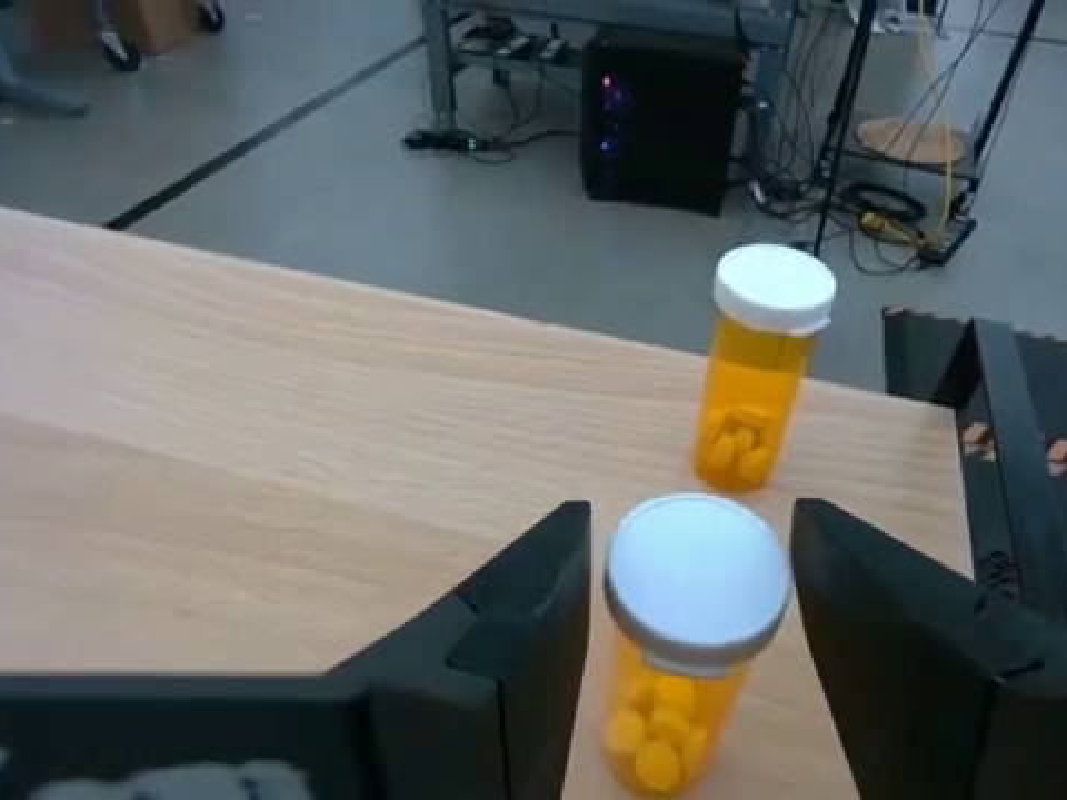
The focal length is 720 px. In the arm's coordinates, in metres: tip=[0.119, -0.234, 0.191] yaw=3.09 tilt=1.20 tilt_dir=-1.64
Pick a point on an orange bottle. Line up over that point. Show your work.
Orange bottle: at (685, 634)
Spot straight below the gripper: (659, 699)
Offset right in the picture ≈ -0.003 m
Offset up in the picture ≈ -0.024 m, ignoring height (the point only appears above the landing spot because of the viewpoint)
Picture right, in the arm's axes = (cos(yaw), sin(yaw)) = (cos(3.09), sin(3.09)) = (-0.999, 0.052)
Picture up, in the arm's axes = (-sin(yaw), cos(yaw)) = (-0.052, -0.999)
Move = offset right × picture right + offset up × picture up = -0.003 × (-0.999, 0.052) + (-0.024) × (-0.052, -0.999) = (0.004, 0.024) m
Goal = tip + move = (0.119, -0.234) + (0.004, 0.024) = (0.123, -0.210) m
Distance to move = √(0.004² + 0.024²) = 0.024 m
Lined up before the move (within 0.02 m)? 0.024 ≥ 0.02, so no
